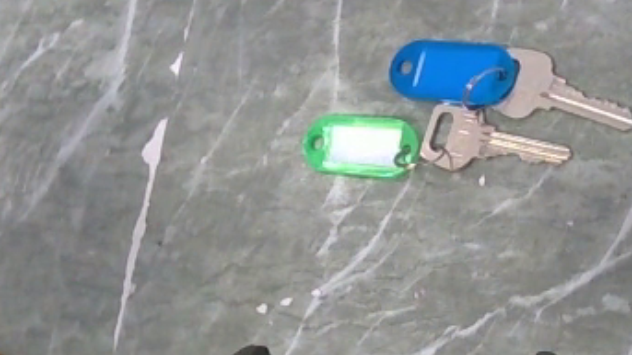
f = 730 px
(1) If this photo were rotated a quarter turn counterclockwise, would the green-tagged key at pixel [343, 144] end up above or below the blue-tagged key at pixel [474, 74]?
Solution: below
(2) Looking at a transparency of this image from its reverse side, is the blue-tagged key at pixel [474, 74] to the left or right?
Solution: left
